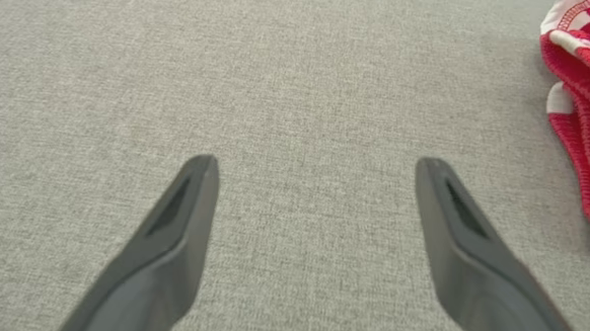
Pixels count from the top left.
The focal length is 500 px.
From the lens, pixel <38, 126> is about 22.8cm away.
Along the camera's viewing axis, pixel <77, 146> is 22.1cm out.
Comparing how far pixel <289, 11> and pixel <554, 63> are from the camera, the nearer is pixel <554, 63>.
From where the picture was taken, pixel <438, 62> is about 28.6cm away.
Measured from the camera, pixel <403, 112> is 24.9cm away.
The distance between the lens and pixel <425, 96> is 26.0cm.
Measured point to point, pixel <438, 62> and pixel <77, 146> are 19.9cm apart.
